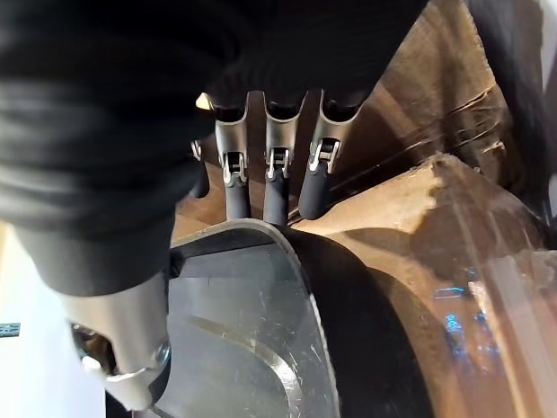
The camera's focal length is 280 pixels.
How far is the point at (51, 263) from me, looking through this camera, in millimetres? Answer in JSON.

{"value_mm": 53}

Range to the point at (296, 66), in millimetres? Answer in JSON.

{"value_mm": 75}

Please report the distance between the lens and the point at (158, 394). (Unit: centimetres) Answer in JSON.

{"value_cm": 8.6}

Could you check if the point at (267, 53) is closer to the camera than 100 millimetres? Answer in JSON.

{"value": true}

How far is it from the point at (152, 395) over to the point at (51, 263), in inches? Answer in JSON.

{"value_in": 2.2}

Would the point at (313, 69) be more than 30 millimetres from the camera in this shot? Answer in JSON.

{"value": true}

